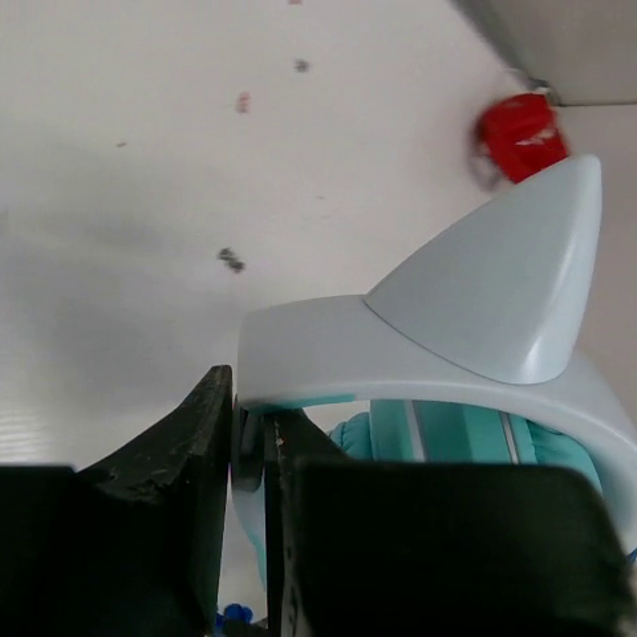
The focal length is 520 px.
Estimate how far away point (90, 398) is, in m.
0.363
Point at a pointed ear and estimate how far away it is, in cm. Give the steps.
Pixel: (491, 295)
Endpoints: (469, 214), (570, 353)
Size in the image = √((570 − 469)² + (353 − 214)²) = 172 px
Real size ≈ 3.7 cm
Distance = focal length × real size / size in the image = 520 × 3.7 / 172 = 11.2 cm
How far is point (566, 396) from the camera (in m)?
0.110
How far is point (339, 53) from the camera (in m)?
0.446
